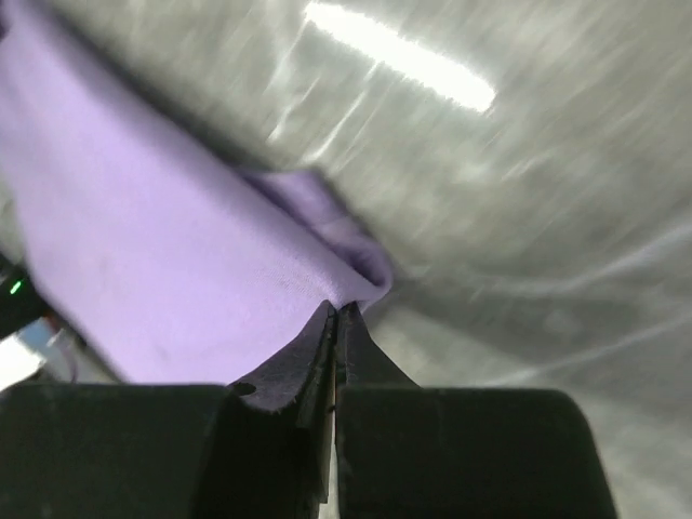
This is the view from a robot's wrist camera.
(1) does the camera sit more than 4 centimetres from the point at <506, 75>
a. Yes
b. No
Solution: a.
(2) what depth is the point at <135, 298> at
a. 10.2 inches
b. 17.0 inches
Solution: a.
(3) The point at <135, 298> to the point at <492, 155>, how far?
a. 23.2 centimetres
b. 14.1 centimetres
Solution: a.
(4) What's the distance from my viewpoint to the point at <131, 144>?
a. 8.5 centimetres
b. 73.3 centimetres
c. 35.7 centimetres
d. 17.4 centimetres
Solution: d.
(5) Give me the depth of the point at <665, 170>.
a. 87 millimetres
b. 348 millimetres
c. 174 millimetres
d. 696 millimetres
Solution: a.
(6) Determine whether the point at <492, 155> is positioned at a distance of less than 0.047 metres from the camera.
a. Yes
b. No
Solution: b.
